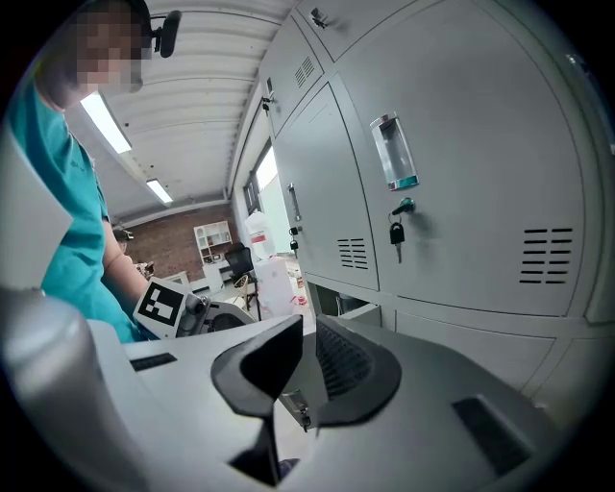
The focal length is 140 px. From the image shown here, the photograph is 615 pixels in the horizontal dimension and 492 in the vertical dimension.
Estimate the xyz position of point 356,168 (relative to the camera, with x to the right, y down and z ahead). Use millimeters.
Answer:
(78, -127, 222)

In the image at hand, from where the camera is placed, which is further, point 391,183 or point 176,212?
point 176,212

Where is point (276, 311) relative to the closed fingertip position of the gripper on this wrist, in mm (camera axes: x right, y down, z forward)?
(-357, 691, 1393)

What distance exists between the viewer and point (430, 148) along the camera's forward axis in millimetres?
125

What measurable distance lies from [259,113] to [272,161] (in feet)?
2.857

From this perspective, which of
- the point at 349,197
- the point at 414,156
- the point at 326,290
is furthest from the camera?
the point at 326,290

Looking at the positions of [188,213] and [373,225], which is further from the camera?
[188,213]

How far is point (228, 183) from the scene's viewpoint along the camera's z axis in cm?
358.0

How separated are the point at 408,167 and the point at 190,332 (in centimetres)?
37.7

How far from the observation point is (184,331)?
0.487 ft

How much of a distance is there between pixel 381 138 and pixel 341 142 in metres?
0.080

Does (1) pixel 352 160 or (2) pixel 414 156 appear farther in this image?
(1) pixel 352 160

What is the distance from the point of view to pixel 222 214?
415.3cm

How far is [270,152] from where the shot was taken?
7.220 feet

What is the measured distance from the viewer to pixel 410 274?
0.190m

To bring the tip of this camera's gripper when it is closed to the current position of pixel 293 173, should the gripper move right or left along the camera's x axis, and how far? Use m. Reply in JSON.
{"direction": "left", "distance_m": 0.036}

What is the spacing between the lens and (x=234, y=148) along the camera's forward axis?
87.00 inches

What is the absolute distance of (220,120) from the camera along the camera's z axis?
153.0 centimetres

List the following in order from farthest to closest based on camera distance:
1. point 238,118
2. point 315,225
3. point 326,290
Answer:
point 238,118, point 326,290, point 315,225

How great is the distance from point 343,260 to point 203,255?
15.967 feet

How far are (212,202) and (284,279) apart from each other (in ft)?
13.028

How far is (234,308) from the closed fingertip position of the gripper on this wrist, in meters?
0.179

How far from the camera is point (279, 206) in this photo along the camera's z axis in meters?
2.392

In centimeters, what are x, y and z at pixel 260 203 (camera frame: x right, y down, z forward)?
(-107.4, -91.8, 307.4)

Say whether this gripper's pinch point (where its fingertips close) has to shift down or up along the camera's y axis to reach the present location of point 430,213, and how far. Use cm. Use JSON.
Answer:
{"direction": "up", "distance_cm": 9.2}

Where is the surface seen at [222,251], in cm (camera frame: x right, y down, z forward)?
(-271.1, 21.2, 414.6)

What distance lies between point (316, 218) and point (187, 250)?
4974 millimetres
